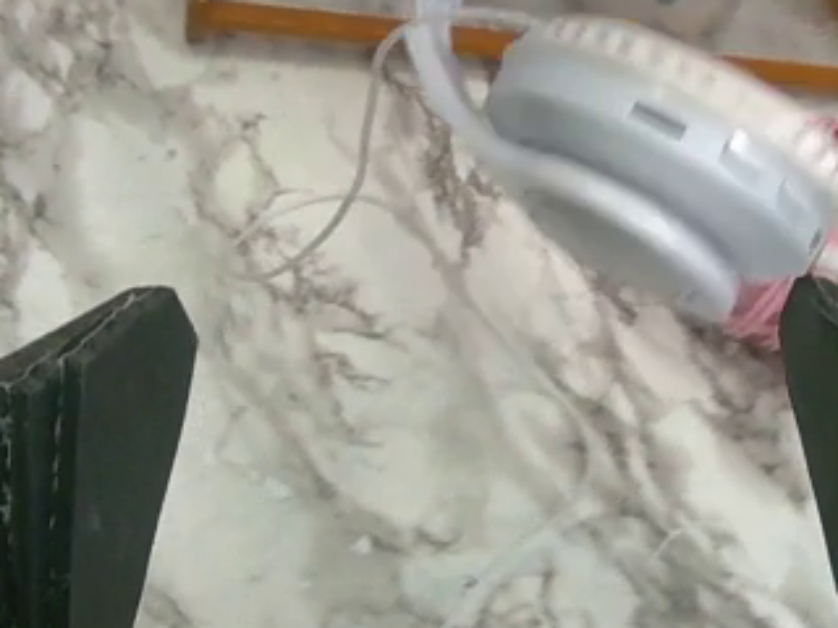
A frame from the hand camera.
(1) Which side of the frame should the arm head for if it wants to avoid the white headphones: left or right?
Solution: Left.
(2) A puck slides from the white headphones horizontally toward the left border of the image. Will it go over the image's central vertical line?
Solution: Yes.
